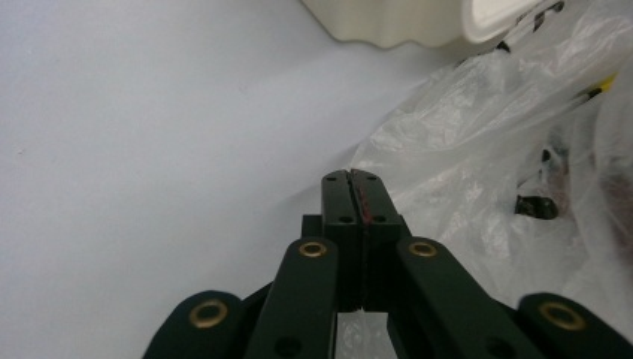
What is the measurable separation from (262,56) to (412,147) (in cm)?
8.3

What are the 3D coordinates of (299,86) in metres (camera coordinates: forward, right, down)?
(0.139, -0.007, -0.040)

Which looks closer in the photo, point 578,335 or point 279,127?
point 578,335

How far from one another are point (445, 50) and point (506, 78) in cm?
3.4

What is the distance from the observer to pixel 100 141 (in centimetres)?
13.1

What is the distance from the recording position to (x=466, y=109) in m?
0.11

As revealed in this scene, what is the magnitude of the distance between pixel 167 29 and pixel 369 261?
15.0 cm

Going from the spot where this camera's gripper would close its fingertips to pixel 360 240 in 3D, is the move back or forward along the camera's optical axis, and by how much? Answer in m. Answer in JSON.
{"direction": "back", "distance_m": 0.037}

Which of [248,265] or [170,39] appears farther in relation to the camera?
[170,39]

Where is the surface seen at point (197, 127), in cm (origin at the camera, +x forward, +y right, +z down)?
(13.2, -4.8, -2.1)

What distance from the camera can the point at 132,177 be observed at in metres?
0.12

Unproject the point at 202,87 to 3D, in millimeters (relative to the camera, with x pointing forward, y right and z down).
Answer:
(141, -50, -40)

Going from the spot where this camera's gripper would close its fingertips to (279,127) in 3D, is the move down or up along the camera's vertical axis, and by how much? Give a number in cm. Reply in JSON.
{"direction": "up", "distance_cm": 2.3}

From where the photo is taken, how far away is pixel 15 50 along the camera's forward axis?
0.15 meters

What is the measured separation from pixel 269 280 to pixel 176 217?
0.04m

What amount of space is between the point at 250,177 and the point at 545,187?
0.322 ft

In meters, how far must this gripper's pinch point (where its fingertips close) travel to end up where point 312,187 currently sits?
0.01

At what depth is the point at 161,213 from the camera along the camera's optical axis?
0.12 m

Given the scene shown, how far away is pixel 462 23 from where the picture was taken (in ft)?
0.36

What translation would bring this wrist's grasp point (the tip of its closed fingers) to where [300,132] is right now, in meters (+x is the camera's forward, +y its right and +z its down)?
(0.018, -0.016, -0.021)

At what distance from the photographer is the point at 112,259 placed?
0.11m

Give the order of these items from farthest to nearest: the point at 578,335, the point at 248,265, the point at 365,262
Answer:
1. the point at 248,265
2. the point at 365,262
3. the point at 578,335

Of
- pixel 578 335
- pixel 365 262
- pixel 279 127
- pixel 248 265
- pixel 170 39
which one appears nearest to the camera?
pixel 578 335

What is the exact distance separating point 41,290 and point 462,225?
13.7 cm

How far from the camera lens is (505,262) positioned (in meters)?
0.09

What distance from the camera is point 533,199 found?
0.320ft

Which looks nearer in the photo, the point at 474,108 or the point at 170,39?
the point at 474,108
